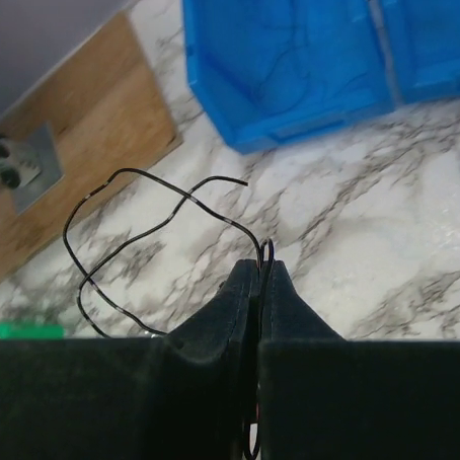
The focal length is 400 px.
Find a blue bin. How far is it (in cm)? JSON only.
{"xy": [287, 64], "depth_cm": 41.7}
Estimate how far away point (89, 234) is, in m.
0.500
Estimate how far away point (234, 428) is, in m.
0.064
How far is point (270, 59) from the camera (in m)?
0.426
